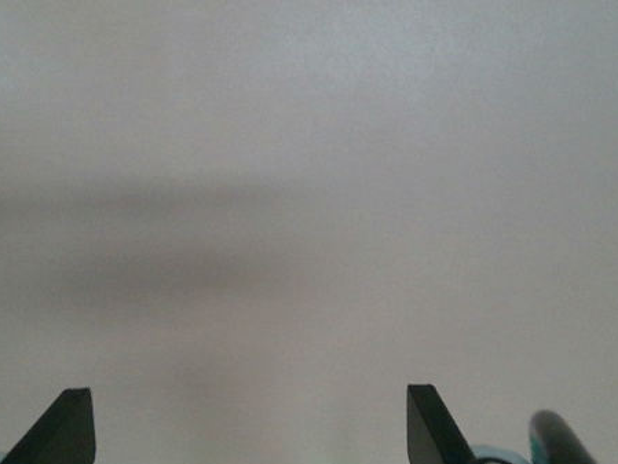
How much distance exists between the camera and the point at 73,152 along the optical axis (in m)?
0.620

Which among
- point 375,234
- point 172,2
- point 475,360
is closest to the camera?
point 172,2

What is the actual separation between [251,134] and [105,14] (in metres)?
0.215

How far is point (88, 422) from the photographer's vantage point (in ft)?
0.486

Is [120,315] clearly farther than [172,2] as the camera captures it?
Yes

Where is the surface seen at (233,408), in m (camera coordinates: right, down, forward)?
(-0.100, 0.230, 0.707)

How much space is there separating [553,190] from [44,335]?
659mm

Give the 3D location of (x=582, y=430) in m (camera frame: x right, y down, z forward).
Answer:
(0.356, 0.257, 0.721)

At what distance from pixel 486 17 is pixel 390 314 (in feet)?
1.207

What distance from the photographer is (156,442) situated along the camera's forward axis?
0.718 meters

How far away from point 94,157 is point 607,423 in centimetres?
73.3

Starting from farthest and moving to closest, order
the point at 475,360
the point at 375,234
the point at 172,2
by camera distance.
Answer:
the point at 475,360 > the point at 375,234 > the point at 172,2

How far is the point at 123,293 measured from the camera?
0.665 meters

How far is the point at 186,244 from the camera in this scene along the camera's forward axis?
0.651 meters

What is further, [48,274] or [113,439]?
[113,439]

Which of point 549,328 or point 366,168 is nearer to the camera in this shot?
point 366,168

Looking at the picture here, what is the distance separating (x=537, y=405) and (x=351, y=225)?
0.342m

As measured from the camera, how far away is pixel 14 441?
0.715 m

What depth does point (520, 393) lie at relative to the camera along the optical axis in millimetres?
707

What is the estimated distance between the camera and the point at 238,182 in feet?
2.076

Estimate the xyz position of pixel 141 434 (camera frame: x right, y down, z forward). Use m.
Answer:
(-0.224, 0.269, 0.715)

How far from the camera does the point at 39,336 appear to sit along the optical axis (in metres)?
0.678

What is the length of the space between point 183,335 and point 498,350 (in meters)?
0.400
